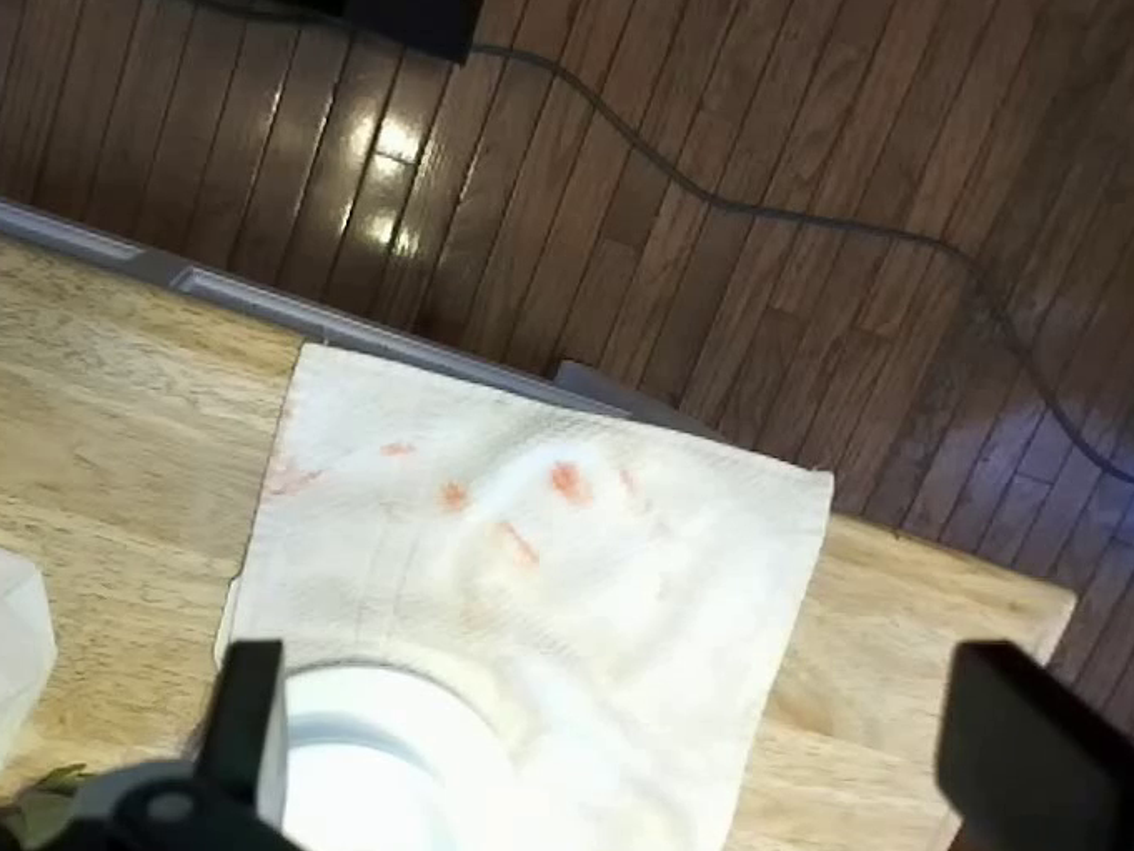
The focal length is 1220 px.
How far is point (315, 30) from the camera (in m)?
1.377
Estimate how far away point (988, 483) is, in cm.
159.4
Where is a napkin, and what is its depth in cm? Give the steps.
Location: (517, 547)
Endpoints: (235, 593), (755, 730)
Apparent size = √((755 - 235)² + (730 - 593)²) = 538 px
True size ≈ 27.0 cm
Depth = focal length × true size / apparent size = 1220 × 27.0 / 538 = 61.2 cm
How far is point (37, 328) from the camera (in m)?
0.548
